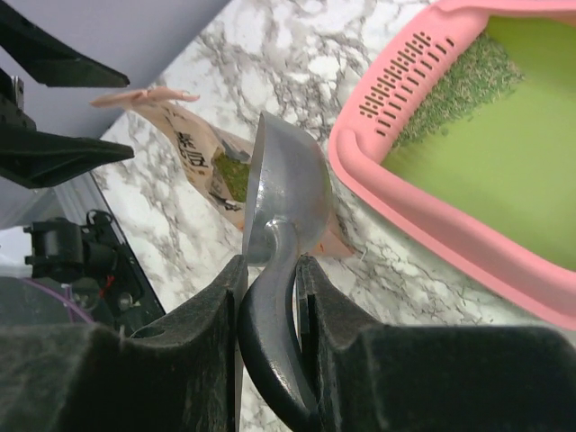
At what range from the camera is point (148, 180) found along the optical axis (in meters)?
0.646

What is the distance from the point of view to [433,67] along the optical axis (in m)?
0.411

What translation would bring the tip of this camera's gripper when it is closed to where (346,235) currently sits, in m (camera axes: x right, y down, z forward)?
(0.083, 0.006, 0.333)

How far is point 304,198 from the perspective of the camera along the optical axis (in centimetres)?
16.7

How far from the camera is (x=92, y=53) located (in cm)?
63.0

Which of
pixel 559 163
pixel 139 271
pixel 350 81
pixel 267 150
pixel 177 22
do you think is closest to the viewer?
pixel 267 150

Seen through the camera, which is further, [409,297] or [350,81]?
[350,81]

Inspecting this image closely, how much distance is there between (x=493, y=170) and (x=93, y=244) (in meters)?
0.609

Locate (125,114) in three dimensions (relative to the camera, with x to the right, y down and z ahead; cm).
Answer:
(-33.2, -20.8, 71.1)

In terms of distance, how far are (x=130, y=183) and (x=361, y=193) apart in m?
0.461

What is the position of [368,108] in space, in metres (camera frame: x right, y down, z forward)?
(0.094, -0.130, 0.420)

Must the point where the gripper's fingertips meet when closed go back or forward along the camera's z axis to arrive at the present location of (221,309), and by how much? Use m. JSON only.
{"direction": "back", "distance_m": 0.059}

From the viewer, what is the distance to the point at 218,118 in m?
0.620

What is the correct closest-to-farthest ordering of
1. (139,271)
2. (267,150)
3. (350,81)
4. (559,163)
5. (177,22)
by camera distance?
(267,150) < (559,163) < (350,81) < (139,271) < (177,22)

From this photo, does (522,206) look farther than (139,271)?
No

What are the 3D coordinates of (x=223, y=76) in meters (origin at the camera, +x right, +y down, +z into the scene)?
(-0.119, -0.255, 0.637)

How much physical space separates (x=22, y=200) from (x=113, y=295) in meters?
0.366

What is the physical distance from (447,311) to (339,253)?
0.492 ft

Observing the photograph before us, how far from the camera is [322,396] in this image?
0.075m

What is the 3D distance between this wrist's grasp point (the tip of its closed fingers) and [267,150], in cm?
5.2

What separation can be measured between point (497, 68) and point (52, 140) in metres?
0.501

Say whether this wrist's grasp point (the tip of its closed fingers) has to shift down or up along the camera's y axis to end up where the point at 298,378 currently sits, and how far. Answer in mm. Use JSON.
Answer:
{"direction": "down", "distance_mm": 23}

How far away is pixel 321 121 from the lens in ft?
1.784

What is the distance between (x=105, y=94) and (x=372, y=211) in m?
0.578

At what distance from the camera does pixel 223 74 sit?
638mm

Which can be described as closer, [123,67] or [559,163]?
[559,163]

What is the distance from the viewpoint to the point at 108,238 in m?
0.644
